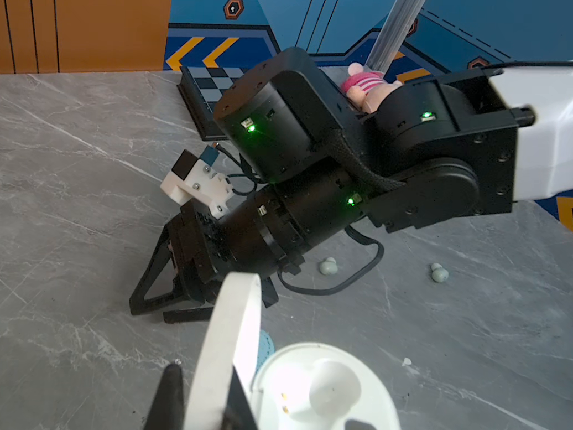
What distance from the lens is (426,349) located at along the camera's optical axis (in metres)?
0.48

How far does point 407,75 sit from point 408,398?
0.78m

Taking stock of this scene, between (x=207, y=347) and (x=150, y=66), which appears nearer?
(x=207, y=347)

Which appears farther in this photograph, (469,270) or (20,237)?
(469,270)

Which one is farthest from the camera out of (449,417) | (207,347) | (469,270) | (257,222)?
(469,270)

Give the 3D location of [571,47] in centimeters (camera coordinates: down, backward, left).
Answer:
(-28.0, -75.8, -48.2)

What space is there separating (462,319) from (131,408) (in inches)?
15.82

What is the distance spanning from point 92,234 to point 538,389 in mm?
520

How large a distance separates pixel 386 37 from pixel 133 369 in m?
0.94

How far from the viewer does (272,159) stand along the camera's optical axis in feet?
0.80

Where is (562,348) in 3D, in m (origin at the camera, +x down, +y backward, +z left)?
(0.145, -0.559, -0.318)

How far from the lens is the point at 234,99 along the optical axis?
240mm

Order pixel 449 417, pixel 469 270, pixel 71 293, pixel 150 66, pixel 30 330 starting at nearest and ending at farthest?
pixel 30 330 < pixel 71 293 < pixel 449 417 < pixel 469 270 < pixel 150 66

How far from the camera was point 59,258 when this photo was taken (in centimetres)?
36.5

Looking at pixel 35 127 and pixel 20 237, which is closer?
pixel 20 237

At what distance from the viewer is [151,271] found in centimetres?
30.2

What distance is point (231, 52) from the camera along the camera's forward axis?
2.524ft

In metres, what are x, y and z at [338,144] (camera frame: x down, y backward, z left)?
(-0.041, -0.237, -0.029)

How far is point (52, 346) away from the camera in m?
0.32

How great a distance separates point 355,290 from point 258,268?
23.7 centimetres

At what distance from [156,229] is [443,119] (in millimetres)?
326

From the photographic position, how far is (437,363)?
473mm

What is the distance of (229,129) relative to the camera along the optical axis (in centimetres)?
23.1
